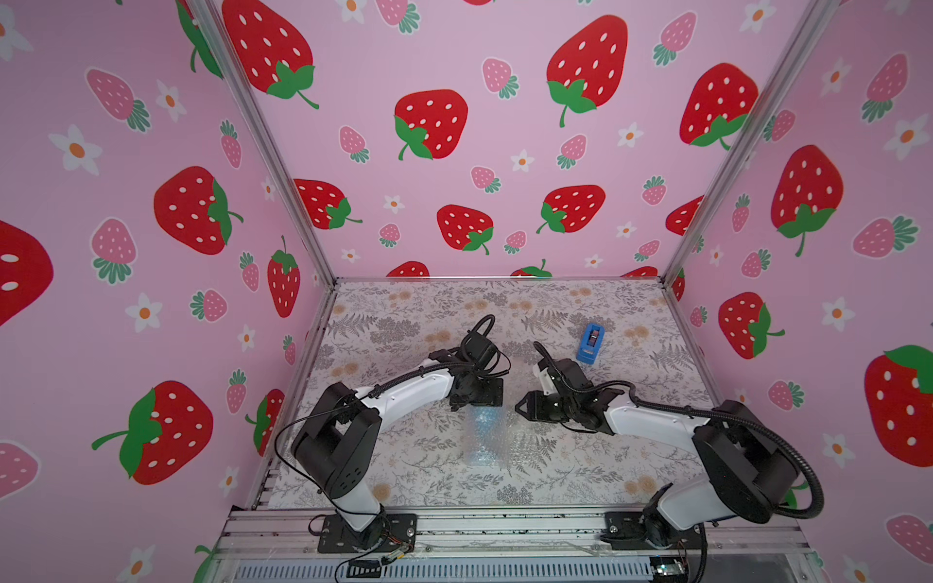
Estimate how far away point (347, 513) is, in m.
0.570
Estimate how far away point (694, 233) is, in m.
1.104
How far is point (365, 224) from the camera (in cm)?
110.6
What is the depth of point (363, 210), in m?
1.069
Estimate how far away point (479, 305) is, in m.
1.170
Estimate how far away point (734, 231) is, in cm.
95.8
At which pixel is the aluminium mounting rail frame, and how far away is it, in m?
(266, 536), 0.763 m
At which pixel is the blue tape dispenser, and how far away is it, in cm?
(591, 343), 102.8 cm
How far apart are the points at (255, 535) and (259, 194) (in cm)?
80.2
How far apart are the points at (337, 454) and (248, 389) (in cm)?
52.4
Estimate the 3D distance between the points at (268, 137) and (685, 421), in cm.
107.5
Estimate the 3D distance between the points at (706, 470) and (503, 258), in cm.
86.3
